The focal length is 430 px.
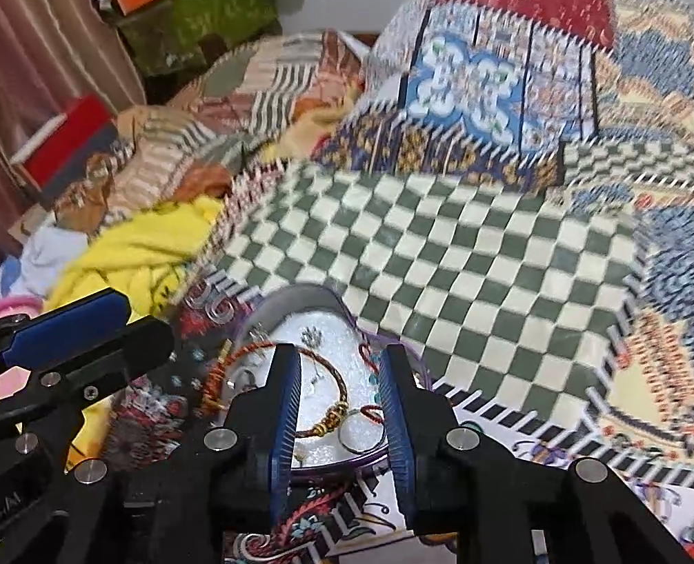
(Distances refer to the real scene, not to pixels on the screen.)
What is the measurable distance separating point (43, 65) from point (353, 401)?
1.71m

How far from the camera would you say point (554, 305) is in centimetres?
18.6

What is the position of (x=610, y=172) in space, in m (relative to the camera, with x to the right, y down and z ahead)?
(0.216, -0.085, 0.292)

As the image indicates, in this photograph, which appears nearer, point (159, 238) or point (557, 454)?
point (557, 454)

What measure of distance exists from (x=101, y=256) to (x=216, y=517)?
1.248 feet

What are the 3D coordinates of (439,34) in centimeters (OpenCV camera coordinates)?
(10.4, -26.9, 40.3)

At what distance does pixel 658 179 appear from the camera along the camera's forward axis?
262mm

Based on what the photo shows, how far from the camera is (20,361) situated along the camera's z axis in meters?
0.12

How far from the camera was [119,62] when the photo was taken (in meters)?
1.31

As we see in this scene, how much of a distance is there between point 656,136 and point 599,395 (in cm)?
31.7

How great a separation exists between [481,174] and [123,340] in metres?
0.34

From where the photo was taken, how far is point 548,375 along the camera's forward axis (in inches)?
6.83

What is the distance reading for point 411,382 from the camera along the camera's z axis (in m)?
0.10

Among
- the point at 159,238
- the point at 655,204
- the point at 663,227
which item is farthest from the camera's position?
the point at 159,238

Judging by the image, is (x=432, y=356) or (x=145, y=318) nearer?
(x=145, y=318)

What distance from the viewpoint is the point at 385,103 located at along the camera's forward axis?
41.3 centimetres

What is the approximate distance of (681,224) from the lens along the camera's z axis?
0.20m
